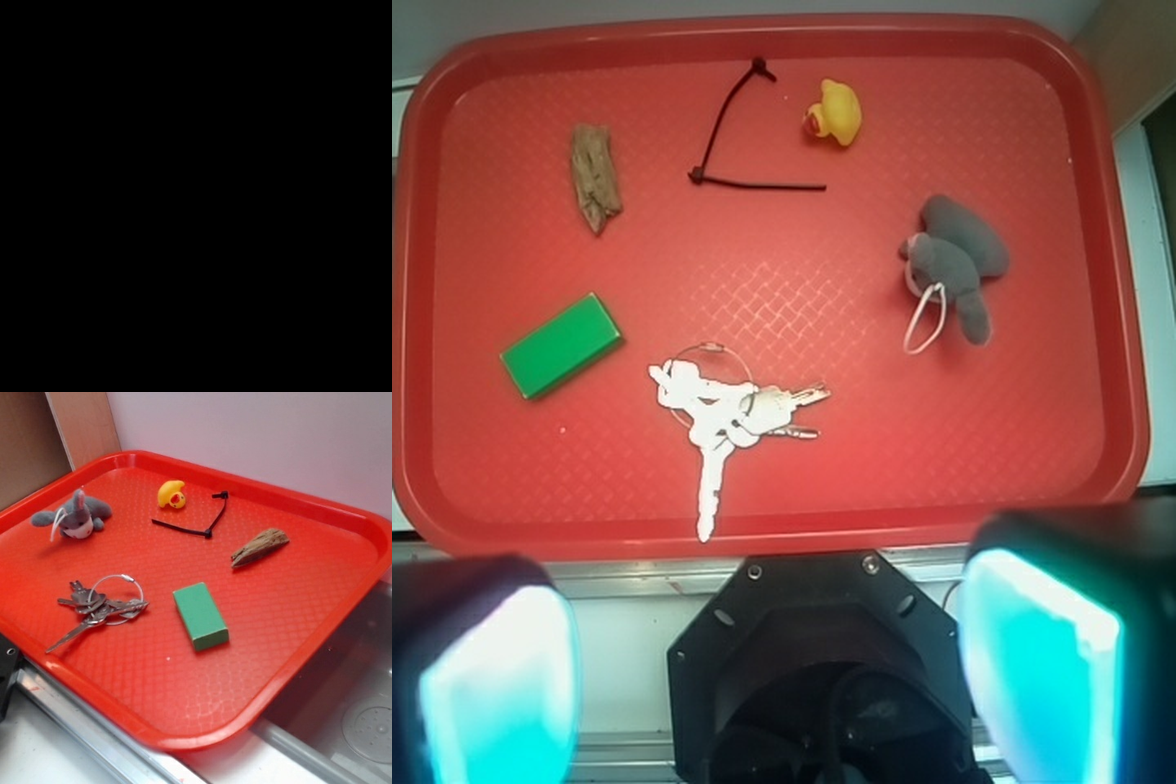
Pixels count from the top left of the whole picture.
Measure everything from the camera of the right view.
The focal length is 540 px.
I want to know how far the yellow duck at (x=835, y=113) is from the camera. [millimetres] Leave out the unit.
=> 317
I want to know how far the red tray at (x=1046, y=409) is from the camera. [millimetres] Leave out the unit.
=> 318
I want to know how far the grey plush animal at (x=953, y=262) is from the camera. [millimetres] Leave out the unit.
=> 303
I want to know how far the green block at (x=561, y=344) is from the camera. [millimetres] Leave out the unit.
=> 313
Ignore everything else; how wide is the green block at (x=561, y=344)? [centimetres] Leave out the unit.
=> 3.4
